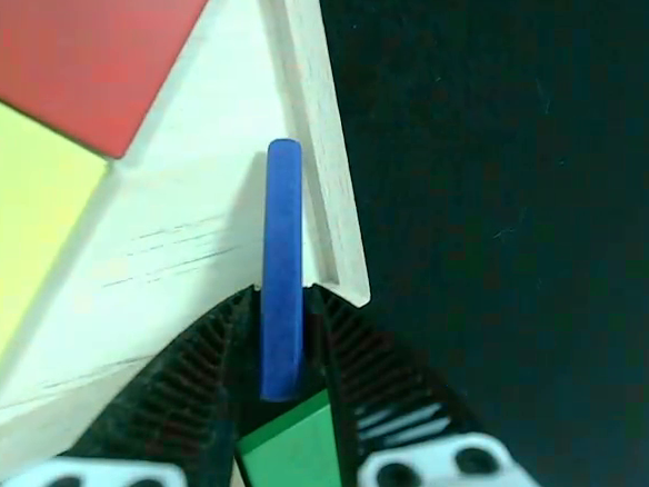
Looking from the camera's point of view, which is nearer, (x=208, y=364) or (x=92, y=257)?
(x=208, y=364)

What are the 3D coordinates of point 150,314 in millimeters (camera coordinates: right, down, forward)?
(-47, 19, 135)

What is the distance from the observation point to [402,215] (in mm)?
175

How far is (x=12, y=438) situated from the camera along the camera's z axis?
121 mm

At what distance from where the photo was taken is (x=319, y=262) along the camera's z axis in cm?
15.7

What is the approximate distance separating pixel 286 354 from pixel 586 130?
16.9 centimetres

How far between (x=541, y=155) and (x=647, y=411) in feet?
0.667

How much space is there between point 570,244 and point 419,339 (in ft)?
0.294

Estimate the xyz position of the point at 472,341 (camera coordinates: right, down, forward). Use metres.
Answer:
(0.061, 0.040, 0.209)

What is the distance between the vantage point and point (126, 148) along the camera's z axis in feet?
0.393

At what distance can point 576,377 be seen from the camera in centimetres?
25.7

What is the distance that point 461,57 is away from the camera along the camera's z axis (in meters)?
0.172

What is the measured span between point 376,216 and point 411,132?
0.030 metres

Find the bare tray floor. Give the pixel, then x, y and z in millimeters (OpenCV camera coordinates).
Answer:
(189,220), at (-36, -6, 135)

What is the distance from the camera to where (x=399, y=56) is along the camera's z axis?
15.9cm

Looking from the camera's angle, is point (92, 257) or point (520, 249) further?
point (520, 249)

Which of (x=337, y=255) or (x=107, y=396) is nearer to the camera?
(x=107, y=396)

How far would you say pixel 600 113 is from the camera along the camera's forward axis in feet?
0.714
